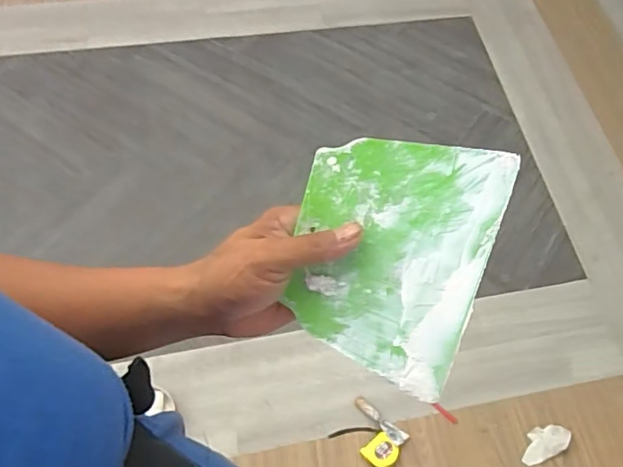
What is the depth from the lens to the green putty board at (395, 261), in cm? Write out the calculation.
Edges: (495, 150), (411, 397)
Real size across the view ≈ 17.7 cm
Size in the image = √((495 - 411)² + (397 - 150)²) = 261 px
Focal length ≈ 550 px
Distance from the camera = focal length × real size / size in the image = 550 × 17.7 / 261 = 37.3 cm
